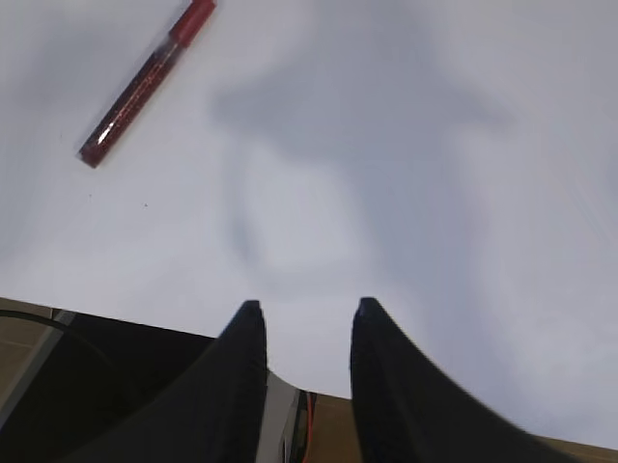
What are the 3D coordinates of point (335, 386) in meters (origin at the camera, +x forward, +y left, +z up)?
(0.325, -0.017, -0.118)

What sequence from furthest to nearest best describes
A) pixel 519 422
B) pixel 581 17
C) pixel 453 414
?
pixel 519 422 → pixel 581 17 → pixel 453 414

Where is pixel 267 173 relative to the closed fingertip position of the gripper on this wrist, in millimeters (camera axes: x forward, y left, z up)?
(191, 27, 52)

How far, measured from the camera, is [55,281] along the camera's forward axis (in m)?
0.323

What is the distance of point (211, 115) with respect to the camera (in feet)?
1.015

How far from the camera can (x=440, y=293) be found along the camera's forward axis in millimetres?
316

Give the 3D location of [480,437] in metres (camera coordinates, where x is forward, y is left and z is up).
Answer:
(0.064, -0.023, -0.030)

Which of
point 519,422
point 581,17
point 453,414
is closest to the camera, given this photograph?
point 453,414

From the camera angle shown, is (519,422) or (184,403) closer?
(184,403)

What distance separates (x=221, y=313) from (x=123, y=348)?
0.871 ft

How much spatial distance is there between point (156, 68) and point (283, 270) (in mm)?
152

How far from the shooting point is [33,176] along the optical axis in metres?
0.317

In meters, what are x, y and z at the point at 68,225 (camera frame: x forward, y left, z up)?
(0.320, 0.162, -0.008)

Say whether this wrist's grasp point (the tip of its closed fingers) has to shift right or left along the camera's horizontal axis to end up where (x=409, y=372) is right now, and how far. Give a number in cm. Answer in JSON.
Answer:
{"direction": "right", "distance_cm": 1.8}

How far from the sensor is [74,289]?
1.061 ft

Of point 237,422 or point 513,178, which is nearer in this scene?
point 237,422

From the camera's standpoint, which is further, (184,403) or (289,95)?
(289,95)

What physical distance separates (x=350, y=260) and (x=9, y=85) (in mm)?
251

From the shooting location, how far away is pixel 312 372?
12.77 inches

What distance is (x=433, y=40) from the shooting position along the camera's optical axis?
30.0 cm

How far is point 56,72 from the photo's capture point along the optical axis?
31.0 cm

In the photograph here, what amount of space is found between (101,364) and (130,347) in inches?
2.29

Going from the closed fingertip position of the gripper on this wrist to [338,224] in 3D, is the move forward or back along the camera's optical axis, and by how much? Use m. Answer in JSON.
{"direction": "forward", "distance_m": 0.193}

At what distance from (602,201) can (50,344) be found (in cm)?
64.0

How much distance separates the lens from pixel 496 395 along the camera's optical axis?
32.1 cm

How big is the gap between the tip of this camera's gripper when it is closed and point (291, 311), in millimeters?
204

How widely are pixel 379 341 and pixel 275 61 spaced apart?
24.7 centimetres
